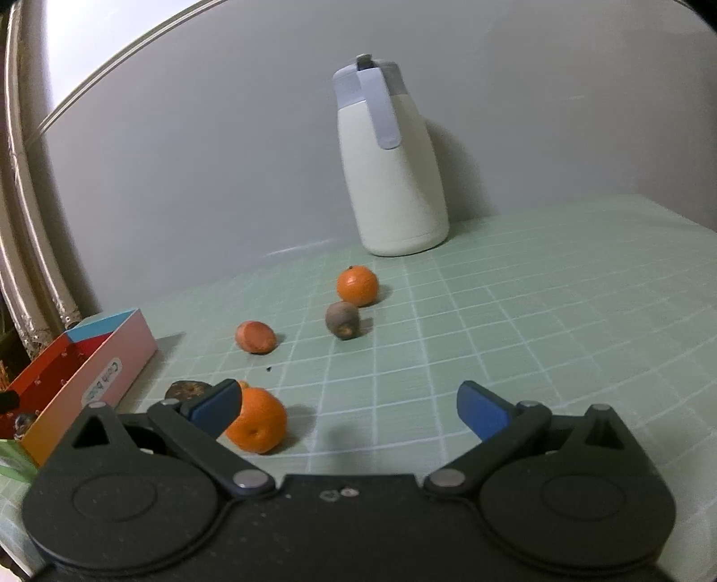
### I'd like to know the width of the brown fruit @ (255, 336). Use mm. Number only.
37

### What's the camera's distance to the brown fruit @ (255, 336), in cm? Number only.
29

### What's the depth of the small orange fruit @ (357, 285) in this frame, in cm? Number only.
32

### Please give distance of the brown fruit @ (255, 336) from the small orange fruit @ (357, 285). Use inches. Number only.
4

